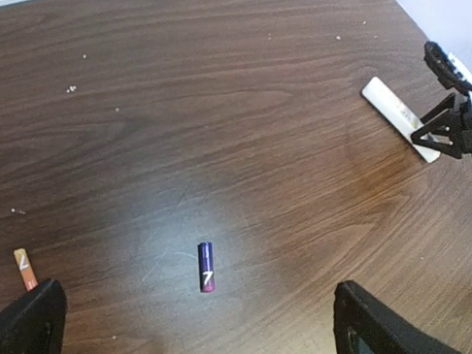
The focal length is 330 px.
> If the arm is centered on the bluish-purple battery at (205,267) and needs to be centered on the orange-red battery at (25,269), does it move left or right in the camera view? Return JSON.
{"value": "left"}
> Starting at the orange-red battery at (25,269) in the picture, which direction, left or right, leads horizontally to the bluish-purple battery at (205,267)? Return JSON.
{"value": "right"}
